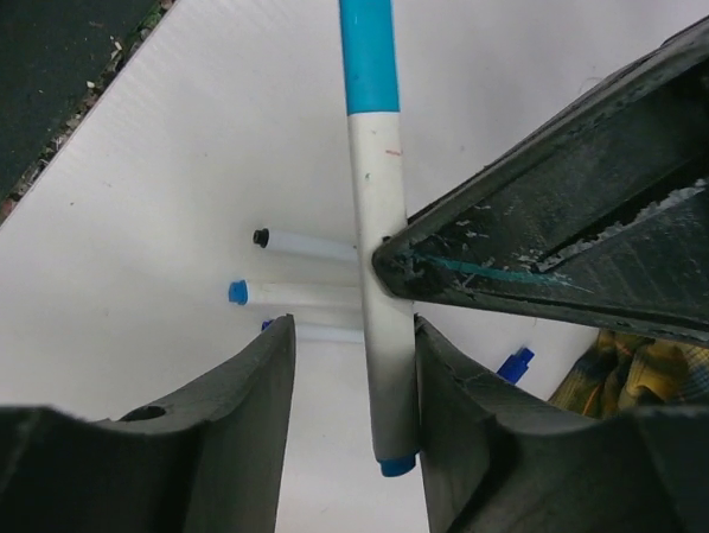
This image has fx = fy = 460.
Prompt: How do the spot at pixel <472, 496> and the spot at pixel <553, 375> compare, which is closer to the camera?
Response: Going with the spot at pixel <472, 496>.

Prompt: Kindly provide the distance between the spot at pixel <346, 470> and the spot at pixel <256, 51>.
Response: Just about 10.3 inches.

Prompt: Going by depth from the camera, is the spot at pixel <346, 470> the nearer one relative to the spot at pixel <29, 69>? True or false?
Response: false

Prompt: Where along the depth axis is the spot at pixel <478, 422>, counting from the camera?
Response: Approximately 2.6 inches.

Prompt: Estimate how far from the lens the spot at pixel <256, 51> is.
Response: About 7.8 inches from the camera.

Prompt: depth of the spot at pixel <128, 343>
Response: It's roughly 8.6 inches from the lens.

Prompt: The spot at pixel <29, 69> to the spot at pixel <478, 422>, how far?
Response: That's roughly 7.8 inches.

